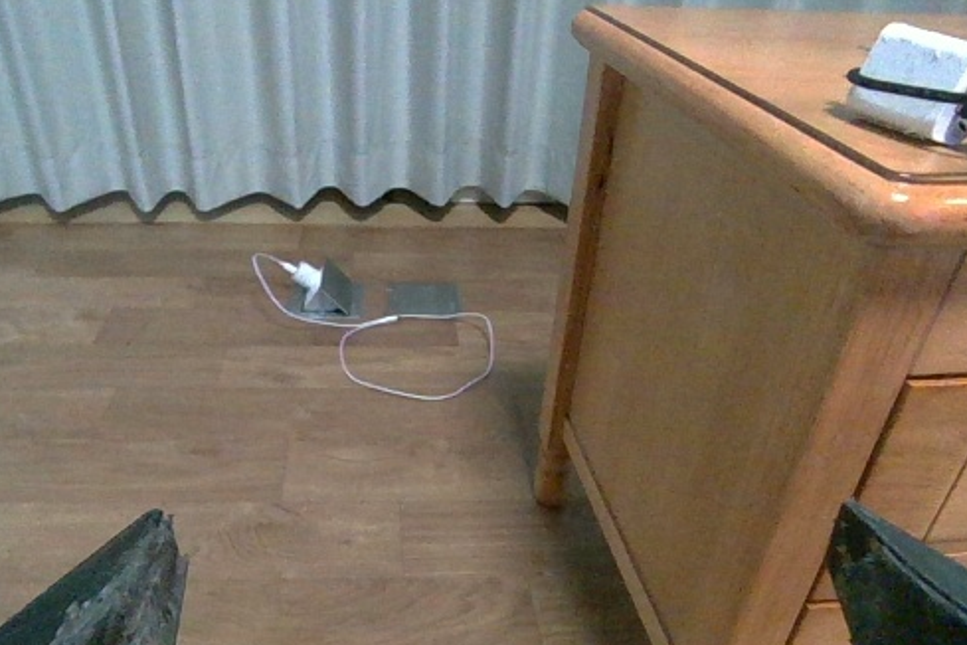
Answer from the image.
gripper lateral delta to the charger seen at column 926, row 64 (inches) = right: 8
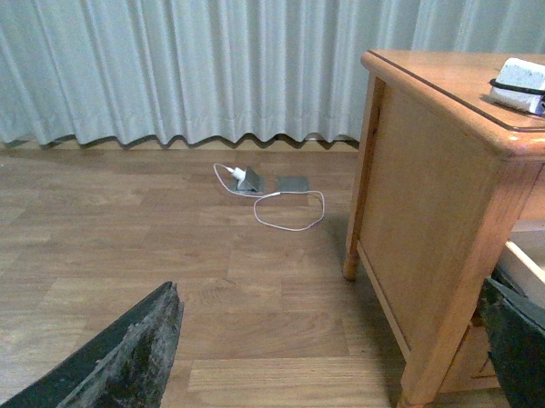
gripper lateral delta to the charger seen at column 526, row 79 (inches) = right: 8
